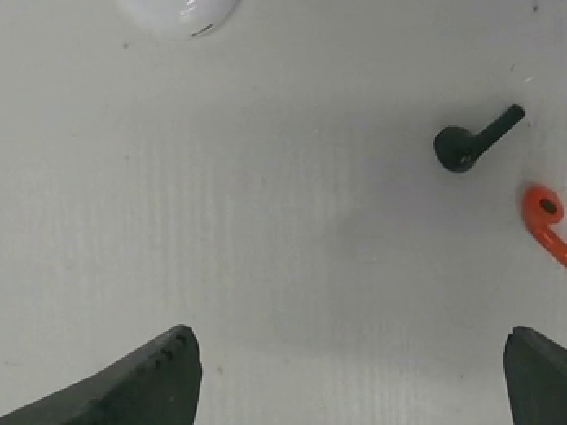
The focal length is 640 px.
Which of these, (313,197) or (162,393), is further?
(313,197)

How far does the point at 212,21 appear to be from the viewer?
23.4 centimetres

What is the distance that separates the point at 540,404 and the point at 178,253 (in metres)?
0.172

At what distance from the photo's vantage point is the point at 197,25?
0.234 meters

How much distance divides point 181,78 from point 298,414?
140mm

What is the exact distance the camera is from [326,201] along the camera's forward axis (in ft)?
0.791

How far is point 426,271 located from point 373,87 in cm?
7.0

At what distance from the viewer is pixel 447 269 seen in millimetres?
231

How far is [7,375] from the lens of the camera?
29.3 cm

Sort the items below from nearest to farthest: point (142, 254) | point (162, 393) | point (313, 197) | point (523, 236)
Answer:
point (162, 393) < point (523, 236) < point (313, 197) < point (142, 254)

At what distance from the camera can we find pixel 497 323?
22.7 cm

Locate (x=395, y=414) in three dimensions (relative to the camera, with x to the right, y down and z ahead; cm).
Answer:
(4.4, 8.0, 24.3)

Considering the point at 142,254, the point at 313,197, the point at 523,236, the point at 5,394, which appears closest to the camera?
the point at 523,236

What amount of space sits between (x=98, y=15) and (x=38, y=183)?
7.2 centimetres

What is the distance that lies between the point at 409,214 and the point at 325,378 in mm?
75

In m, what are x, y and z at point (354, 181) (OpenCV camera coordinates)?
(0.027, -0.011, 0.237)

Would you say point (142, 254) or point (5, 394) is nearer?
point (142, 254)

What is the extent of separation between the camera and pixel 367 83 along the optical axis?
231 mm

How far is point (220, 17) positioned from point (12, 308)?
15.6 cm

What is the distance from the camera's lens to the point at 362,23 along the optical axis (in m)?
0.230

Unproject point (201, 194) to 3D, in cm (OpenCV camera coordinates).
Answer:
(-3.1, -0.7, 25.5)

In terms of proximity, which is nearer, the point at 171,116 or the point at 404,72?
the point at 404,72

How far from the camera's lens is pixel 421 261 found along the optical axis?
233 millimetres
